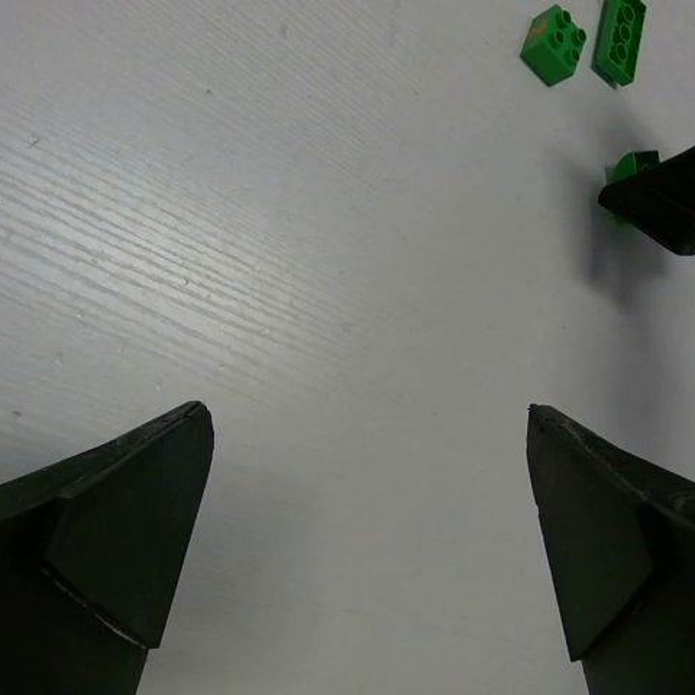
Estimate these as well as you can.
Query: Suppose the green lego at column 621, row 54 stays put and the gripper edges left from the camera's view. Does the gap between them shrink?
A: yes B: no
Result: B
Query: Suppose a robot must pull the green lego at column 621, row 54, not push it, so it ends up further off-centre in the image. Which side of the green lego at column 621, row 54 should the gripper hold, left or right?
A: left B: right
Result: B
